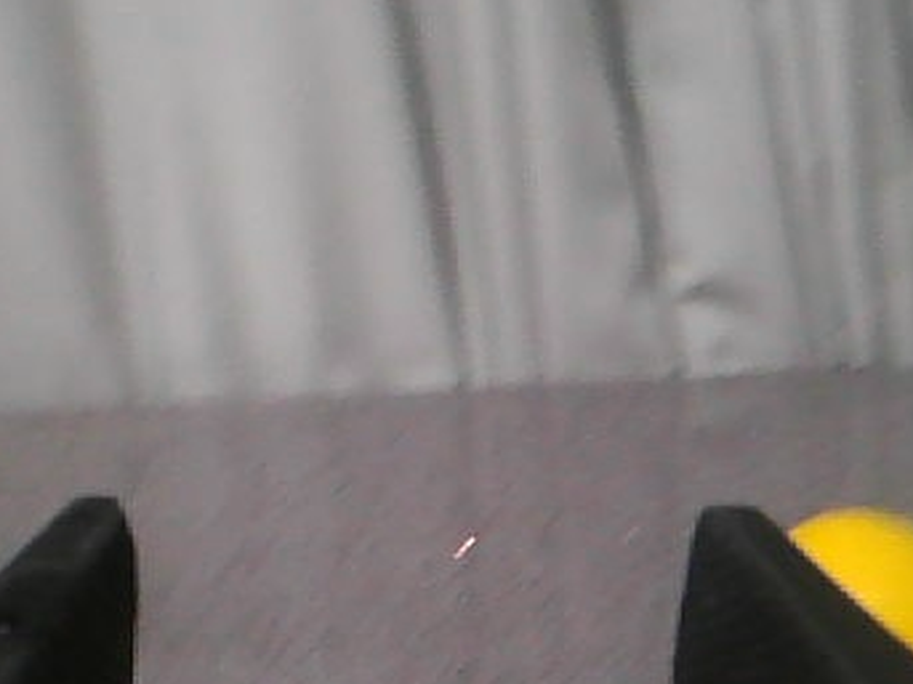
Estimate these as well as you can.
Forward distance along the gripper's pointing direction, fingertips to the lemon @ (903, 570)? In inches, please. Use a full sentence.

The approach depth from the fingertips to the lemon @ (903, 570) is about 8.8 inches.

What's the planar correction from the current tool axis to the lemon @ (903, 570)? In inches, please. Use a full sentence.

The alignment correction needed for the lemon @ (903, 570) in the gripper's frame is 5.7 inches to the right and 6.2 inches down.

